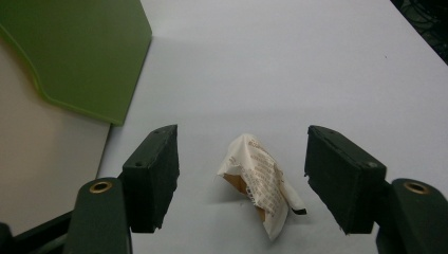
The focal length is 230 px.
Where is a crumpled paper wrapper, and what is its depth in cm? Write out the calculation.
Pixel: (261, 185)
Endpoints: (247, 195), (280, 168)
Span in pixels = √((280 - 247)² + (195 - 168)²) = 43 px
True span ≈ 2.3 cm
Distance = focal length · true span / span in pixels = 230 · 2.3 / 43 = 12.3 cm
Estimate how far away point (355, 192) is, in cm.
6.9
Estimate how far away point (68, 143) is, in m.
0.13
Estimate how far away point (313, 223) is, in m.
0.13
